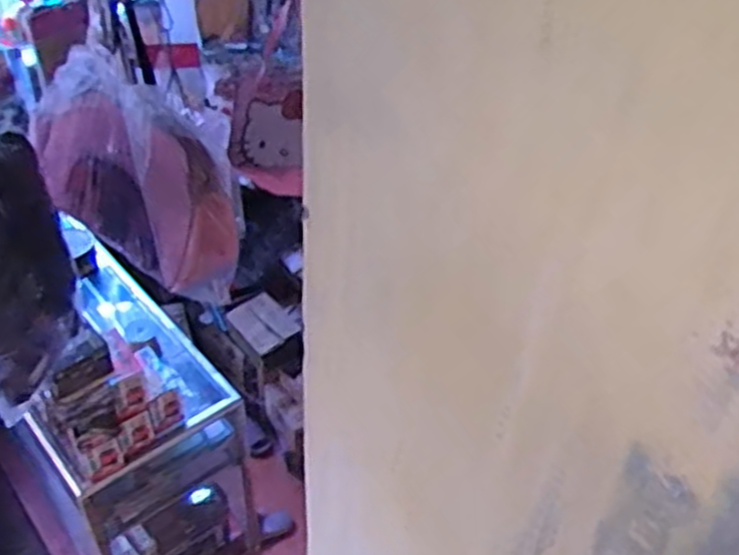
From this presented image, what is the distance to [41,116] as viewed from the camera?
1.328m

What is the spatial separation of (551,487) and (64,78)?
1.201 meters

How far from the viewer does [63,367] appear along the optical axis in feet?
5.252

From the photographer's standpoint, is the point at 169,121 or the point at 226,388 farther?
the point at 226,388

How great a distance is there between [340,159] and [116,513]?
1.970 metres

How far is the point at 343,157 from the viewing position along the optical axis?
1.250 feet

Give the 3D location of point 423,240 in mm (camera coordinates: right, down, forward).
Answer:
(25, -17, 350)

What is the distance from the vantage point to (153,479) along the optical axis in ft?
6.857

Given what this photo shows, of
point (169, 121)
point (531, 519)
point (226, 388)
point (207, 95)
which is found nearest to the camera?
point (531, 519)

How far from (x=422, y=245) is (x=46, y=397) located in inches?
59.61

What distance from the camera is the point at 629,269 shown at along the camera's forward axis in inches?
10.52

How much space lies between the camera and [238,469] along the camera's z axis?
7.628 feet

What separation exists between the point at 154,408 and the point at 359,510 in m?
1.554

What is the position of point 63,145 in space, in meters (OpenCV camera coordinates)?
(-0.538, -0.232, 1.350)

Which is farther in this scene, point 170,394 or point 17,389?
point 170,394

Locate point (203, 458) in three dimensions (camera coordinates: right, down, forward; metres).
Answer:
(-0.473, 0.517, 2.193)

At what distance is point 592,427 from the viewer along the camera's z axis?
0.301m

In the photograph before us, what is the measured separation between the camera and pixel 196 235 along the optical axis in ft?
4.197

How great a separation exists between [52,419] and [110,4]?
0.929 meters

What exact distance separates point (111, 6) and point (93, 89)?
50.1 cm

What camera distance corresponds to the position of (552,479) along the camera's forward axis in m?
0.340

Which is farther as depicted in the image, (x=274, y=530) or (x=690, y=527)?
(x=274, y=530)

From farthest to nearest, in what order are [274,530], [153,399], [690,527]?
[274,530] > [153,399] > [690,527]
